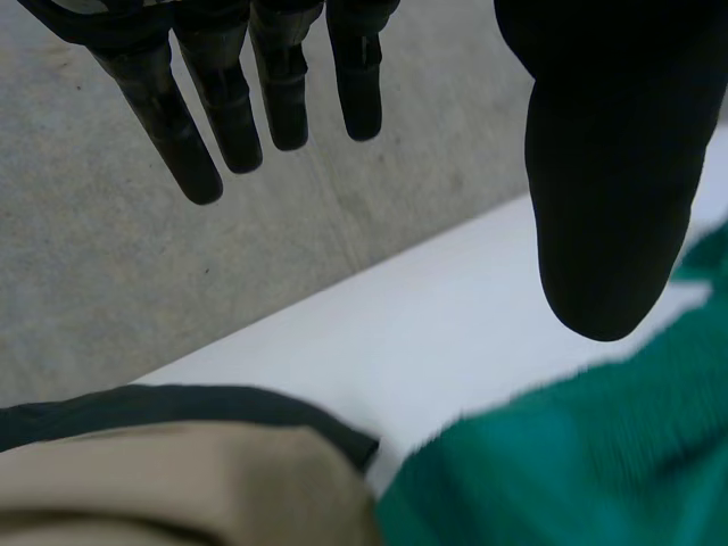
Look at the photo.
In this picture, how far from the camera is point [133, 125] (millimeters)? Roughly 575 millimeters
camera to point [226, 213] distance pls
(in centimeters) Roughly 63.5 centimeters
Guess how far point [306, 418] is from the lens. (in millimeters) Roughly 322 millimeters
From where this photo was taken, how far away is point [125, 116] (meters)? Roughly 0.571 meters
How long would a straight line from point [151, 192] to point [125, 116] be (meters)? Roughly 0.100 meters
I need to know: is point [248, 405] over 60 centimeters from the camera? No
